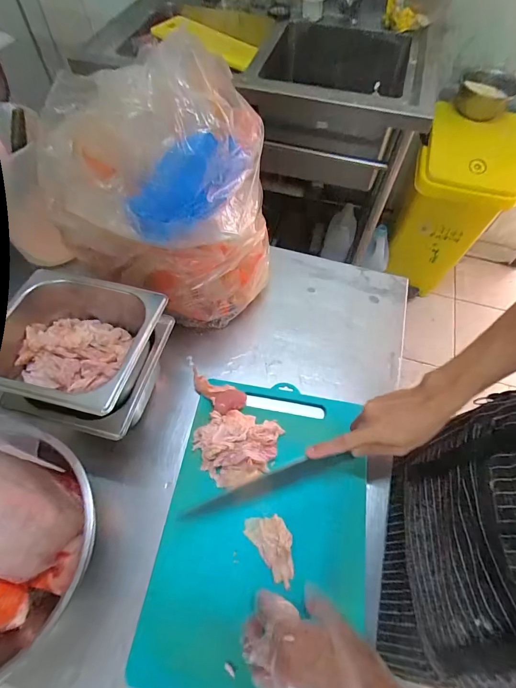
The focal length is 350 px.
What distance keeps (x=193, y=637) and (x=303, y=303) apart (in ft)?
1.585

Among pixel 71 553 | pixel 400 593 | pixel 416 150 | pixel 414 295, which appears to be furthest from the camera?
pixel 414 295

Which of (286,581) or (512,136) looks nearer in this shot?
(286,581)

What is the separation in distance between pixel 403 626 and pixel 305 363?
1.312 ft

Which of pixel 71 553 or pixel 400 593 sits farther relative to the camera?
pixel 400 593

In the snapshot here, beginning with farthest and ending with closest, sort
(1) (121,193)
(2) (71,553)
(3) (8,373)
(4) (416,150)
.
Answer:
(4) (416,150)
(3) (8,373)
(2) (71,553)
(1) (121,193)

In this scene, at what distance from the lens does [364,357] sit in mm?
579

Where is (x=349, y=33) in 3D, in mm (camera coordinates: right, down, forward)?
(282, -956, 1076)

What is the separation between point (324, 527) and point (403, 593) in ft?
0.635

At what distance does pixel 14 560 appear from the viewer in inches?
13.51

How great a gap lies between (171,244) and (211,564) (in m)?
0.380

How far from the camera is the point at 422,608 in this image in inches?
18.15

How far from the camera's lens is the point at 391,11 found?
3.504ft

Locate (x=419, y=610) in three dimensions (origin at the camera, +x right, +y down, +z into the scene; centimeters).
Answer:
(21.7, 36.0, 47.1)

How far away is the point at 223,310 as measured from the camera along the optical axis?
0.551 metres

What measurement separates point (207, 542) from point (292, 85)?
1014 mm

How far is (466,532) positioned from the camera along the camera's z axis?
1.334 ft

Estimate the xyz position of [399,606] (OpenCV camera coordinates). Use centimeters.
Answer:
(20.7, 38.5, 51.2)

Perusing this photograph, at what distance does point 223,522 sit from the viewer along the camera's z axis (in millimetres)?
442

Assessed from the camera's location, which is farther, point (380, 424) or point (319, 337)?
point (319, 337)

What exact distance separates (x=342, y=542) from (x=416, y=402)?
19.8 cm

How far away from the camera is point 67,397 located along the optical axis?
0.348 metres

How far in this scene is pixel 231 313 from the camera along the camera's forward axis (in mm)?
568
